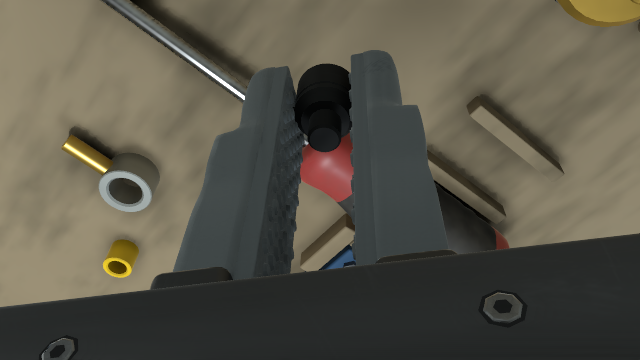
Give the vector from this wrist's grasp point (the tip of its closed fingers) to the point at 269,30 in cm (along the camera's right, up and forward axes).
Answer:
(-2.0, 3.1, 5.4)

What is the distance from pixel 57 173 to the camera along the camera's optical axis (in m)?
0.248

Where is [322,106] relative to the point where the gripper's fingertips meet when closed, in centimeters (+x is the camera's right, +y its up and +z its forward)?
(-0.1, -0.5, -1.3)

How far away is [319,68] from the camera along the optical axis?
0.146 metres

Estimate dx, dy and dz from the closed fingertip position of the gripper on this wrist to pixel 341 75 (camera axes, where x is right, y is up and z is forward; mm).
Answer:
(4, 3, -7)

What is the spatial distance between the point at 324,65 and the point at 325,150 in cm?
2.5

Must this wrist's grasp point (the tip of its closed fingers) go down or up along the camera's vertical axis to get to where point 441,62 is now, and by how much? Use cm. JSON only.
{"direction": "up", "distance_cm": 2.0}

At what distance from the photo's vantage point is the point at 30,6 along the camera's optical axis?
203 mm

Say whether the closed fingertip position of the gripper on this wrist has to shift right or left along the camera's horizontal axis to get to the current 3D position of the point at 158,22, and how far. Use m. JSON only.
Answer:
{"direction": "left", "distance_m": 0.058}

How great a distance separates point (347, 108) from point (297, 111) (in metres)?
0.013

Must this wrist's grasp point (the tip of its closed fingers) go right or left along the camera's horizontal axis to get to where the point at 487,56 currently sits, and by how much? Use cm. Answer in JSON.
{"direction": "right", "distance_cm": 6.0}

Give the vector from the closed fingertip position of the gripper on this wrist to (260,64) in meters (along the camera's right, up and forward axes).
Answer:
(-0.024, 0.020, 0.062)

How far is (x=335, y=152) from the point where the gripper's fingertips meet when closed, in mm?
60

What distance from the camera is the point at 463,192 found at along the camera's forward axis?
23.7cm

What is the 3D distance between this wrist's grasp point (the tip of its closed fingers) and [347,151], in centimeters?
6.2

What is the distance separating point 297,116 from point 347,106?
1.3cm

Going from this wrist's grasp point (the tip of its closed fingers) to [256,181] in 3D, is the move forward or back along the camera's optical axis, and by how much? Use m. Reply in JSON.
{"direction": "back", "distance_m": 0.043}

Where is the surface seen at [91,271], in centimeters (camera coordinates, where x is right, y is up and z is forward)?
(-11.5, -4.6, 28.5)

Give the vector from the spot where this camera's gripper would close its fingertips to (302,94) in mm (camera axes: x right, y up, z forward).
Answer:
(-6, -2, -11)

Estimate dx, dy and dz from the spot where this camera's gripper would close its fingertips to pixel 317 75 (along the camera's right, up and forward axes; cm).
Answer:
(-0.2, 0.3, -0.8)
